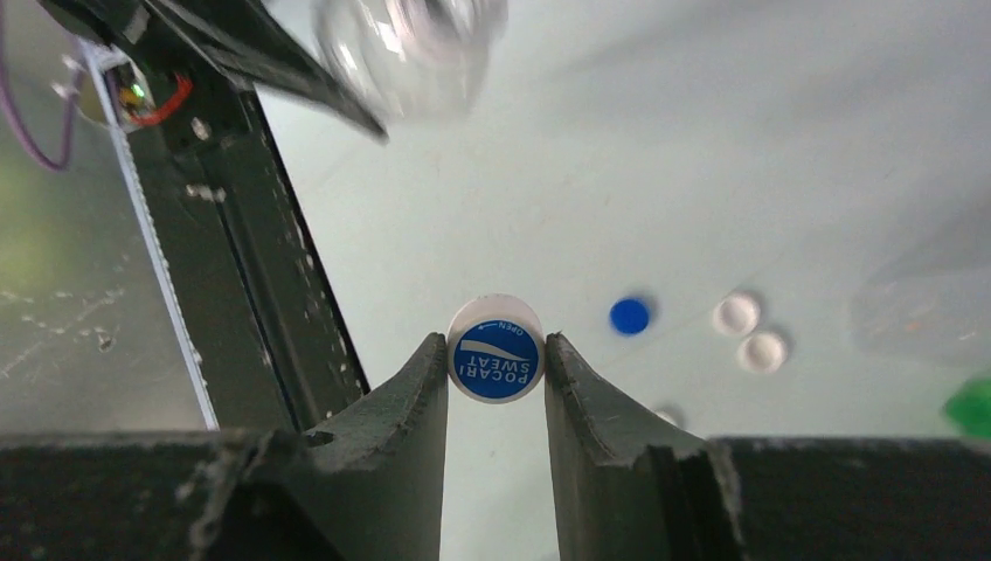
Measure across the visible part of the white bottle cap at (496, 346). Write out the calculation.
Real size ≈ 2.9 cm
Opposite edges: (496, 295), (496, 402)
Size in pixels = 402 − 295 = 107 px
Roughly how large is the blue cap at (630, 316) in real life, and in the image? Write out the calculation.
Real size ≈ 3.1 cm
Opposite edges: (610, 316), (650, 316)
Size in pixels = 650 − 610 = 40 px
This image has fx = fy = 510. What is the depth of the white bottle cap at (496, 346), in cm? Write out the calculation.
Depth = focal length × real size ÷ size in pixels = 510 × 2.9 ÷ 107 = 13.8 cm
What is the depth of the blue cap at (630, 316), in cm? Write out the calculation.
Depth = focal length × real size ÷ size in pixels = 510 × 3.1 ÷ 40 = 39.5 cm
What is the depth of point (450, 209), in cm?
43.0
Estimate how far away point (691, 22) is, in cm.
44.5
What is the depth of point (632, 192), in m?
0.425
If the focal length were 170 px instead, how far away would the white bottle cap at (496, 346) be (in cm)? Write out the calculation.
Depth = focal length × real size ÷ size in pixels = 170 × 2.9 ÷ 107 = 4.6 cm
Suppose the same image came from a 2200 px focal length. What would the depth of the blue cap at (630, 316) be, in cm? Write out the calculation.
Depth = focal length × real size ÷ size in pixels = 2200 × 3.1 ÷ 40 = 170.5 cm
